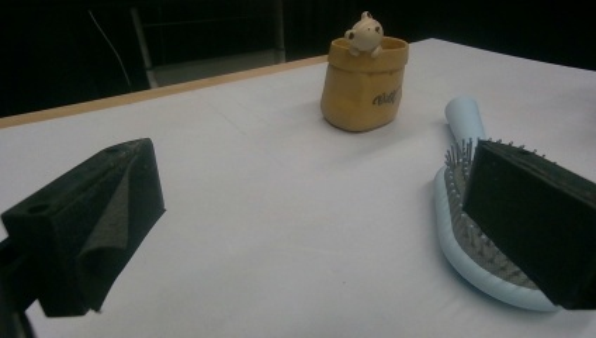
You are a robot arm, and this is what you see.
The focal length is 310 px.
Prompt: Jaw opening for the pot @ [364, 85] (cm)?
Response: Around 7.4 cm.

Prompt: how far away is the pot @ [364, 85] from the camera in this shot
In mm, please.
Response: Around 279 mm.

